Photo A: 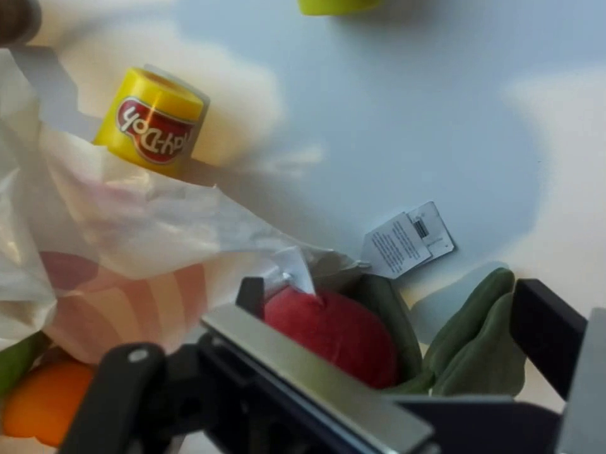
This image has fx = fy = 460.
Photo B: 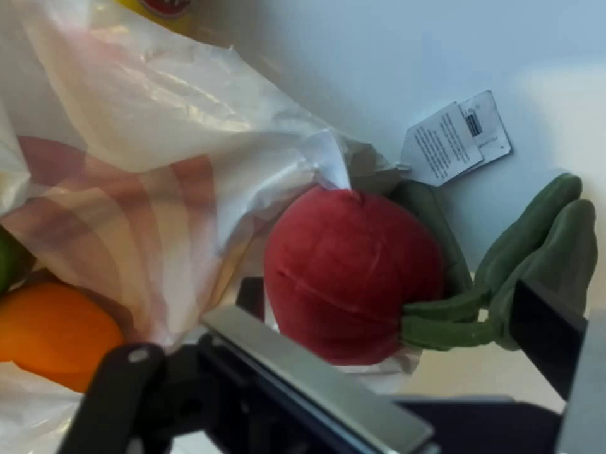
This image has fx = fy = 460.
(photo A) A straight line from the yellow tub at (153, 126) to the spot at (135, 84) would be 0.02 m long.
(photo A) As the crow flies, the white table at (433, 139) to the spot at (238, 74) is 0.11 m.
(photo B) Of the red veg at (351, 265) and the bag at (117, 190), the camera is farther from the bag.
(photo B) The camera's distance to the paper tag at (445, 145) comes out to 0.23 m.
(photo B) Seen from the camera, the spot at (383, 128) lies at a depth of 0.23 m.
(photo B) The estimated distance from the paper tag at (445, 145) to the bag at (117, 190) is 0.17 m.
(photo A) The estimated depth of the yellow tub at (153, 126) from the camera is 0.22 m.
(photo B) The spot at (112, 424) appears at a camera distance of 0.08 m.
